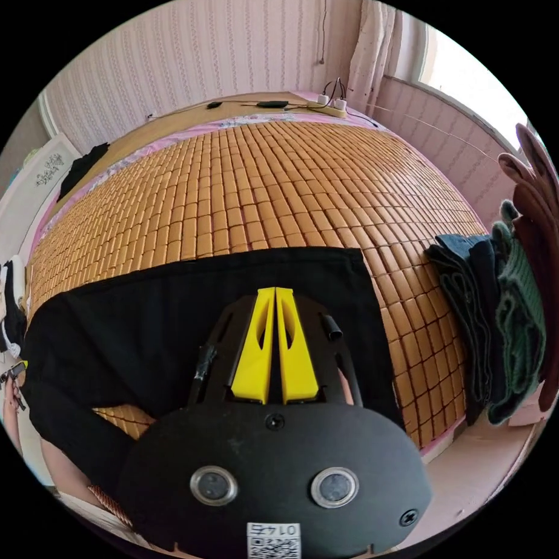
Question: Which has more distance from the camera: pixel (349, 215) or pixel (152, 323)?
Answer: pixel (349, 215)

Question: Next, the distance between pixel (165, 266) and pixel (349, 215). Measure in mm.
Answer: around 269 millimeters

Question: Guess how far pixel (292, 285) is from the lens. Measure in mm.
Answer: around 185 millimeters

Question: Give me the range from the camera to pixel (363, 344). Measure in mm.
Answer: around 157 millimeters

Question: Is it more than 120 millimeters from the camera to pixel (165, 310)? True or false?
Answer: true

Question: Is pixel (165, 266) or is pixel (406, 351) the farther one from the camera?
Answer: pixel (165, 266)

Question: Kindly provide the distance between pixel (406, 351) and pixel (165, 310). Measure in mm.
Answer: around 283 millimeters

